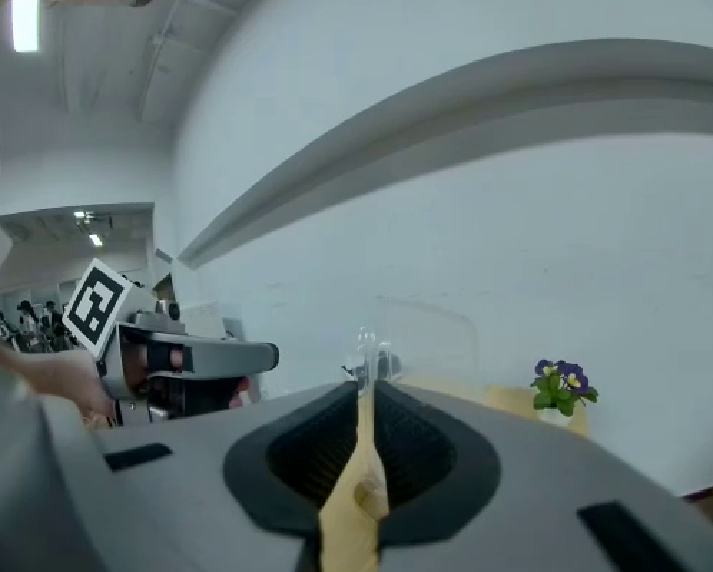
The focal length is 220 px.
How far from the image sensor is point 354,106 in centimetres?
44.3

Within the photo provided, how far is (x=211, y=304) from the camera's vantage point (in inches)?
47.65

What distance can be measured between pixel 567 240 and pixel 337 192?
697mm

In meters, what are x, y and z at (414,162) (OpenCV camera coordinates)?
(0.162, -0.348, 0.546)

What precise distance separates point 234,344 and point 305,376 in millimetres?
987

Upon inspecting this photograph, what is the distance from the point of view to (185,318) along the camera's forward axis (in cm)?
108.1

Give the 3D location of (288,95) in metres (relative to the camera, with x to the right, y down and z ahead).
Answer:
(-0.240, -0.645, 0.574)

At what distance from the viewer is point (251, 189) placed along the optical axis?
0.797 meters

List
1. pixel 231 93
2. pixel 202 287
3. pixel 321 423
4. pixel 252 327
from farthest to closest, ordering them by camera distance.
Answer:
pixel 202 287
pixel 252 327
pixel 231 93
pixel 321 423

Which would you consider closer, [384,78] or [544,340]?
[384,78]

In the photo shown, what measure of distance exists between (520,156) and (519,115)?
11.2 cm

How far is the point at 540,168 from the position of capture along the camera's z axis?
0.365m

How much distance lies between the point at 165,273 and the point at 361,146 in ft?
11.755

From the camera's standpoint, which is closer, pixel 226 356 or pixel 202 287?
pixel 226 356

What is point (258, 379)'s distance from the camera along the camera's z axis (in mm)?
1401

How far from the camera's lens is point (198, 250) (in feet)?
5.671

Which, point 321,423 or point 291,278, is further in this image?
point 291,278

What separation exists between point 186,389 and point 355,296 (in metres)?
0.617

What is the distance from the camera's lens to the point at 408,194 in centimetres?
57.6

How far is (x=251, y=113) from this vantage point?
2.367ft

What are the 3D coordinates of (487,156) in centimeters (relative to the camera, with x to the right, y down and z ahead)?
(32.2, -31.9, 43.2)

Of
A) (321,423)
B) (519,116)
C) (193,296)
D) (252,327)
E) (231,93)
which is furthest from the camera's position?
(193,296)

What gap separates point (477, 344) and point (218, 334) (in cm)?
139.7
